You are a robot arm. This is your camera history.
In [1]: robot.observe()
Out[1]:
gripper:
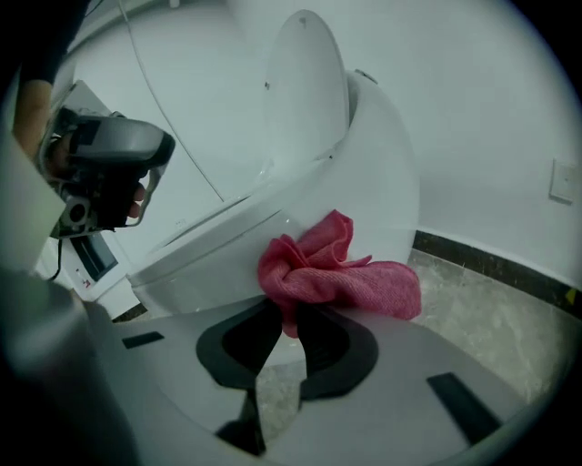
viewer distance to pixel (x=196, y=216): 78 cm
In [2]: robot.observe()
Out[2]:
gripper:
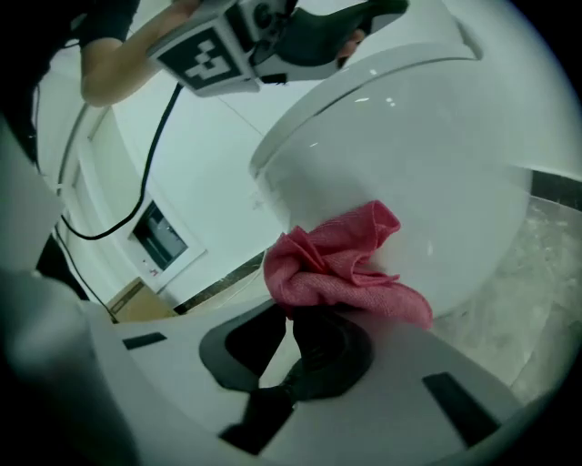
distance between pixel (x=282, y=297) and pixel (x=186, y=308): 153 cm
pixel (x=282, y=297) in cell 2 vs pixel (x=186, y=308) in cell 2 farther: pixel (x=186, y=308) in cell 2
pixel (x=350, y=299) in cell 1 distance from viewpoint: 8 cm
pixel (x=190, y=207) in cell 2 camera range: 79 cm
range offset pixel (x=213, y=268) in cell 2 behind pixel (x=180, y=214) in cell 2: 13 cm
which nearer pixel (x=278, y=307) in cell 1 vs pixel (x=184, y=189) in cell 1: pixel (x=278, y=307) in cell 1
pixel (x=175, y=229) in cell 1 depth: 73 cm
